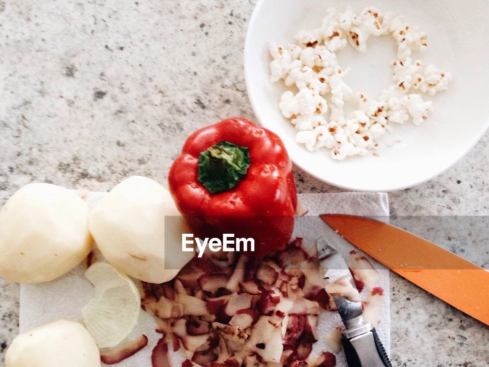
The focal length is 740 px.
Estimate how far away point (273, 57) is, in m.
0.554
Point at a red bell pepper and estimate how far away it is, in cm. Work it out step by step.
Location: (236, 185)
Opposite edges: (191, 136), (288, 240)
Span in pixels = sqrt((288 - 191)^2 + (240 - 136)^2) = 142 px
True span: about 9.6 cm
Depth = focal length * true span / span in pixels = 740 * 9.6 / 142 = 50.0 cm
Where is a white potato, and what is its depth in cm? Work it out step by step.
Location: (141, 230)
Opposite edges: (113, 188), (170, 278)
Span in pixels = sqrt((170 - 113)^2 + (278 - 188)^2) = 107 px
True span: about 7.6 cm
Depth = focal length * true span / span in pixels = 740 * 7.6 / 107 = 52.6 cm
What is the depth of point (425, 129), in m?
0.565
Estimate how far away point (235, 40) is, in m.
0.579
